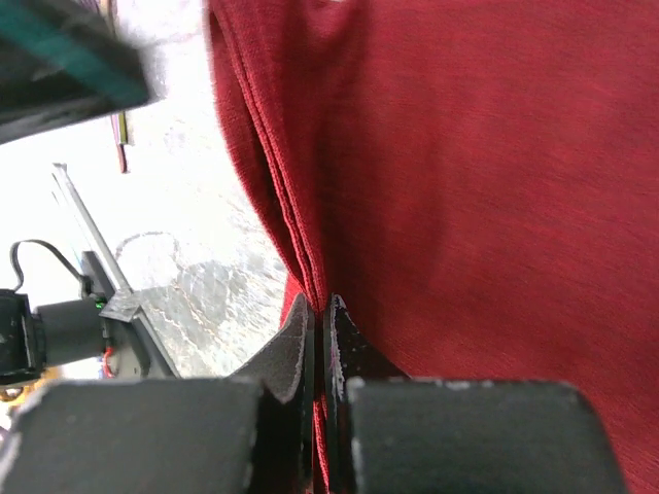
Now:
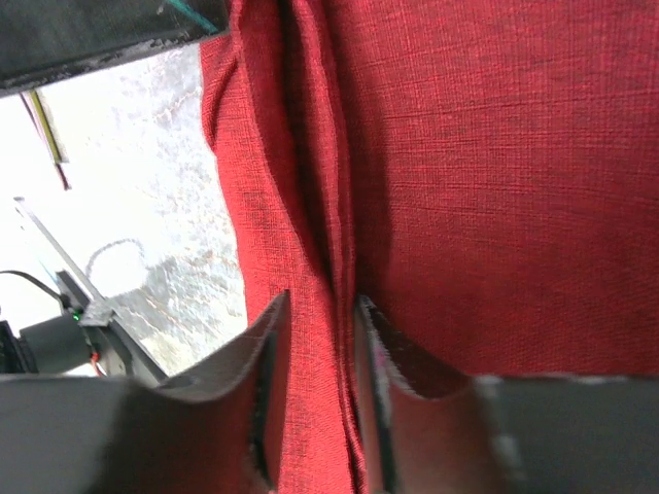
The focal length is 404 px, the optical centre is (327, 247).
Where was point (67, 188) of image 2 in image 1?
[125, 172]
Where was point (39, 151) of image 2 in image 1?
[101, 127]
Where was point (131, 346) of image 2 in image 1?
[151, 350]
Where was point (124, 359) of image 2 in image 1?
[141, 363]
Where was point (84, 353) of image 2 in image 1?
[98, 346]
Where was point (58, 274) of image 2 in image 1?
[85, 254]
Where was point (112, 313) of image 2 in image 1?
[138, 310]
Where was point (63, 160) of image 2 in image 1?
[129, 141]
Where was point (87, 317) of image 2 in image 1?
[110, 308]
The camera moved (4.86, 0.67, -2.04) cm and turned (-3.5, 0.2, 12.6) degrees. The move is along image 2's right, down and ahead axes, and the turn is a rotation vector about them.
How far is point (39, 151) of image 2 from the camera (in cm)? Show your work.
Match in image 1: (101, 127)
Lens distortion: small
With the camera's turn undone = (101, 127) rotated by (3.5, -0.2, -12.6) degrees = (72, 153)
Parallax in x = 72 - 39 = 33 px
Pixels from centre = 72 - 327 = -255 px
Depth = (focal length * move right - pixels from centre * move ahead) / parallax = (404 * 4.86 - (-255) * (-2.04)) / 33 = (1963.44 - 520.2) / 33 = 1443.24 / 33 = 43.7 cm
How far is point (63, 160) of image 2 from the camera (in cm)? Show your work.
Match in image 1: (129, 141)
Lens distortion: small
With the camera's turn undone = (129, 141) rotated by (3.5, -0.2, -12.6) degrees = (103, 161)
Parallax in x = 103 - 63 = 40 px
Pixels from centre = 103 - 327 = -224 px
Depth = (focal length * move right - pixels from centre * move ahead) / parallax = (404 * 4.86 - (-224) * (-2.04)) / 40 = (1963.44 - 456.96) / 40 = 1506.48 / 40 = 37.7 cm
